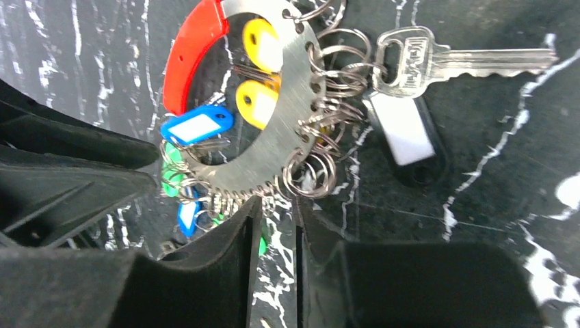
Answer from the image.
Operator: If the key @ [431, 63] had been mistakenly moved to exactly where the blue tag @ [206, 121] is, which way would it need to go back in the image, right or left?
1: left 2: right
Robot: 2: right
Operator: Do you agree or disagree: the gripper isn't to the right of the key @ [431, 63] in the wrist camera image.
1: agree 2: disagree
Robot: 1: agree
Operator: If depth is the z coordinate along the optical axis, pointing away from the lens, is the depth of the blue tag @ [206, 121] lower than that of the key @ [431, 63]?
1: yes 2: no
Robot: 2: no
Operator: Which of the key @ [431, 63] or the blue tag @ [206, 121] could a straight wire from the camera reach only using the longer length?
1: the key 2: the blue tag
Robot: 2: the blue tag
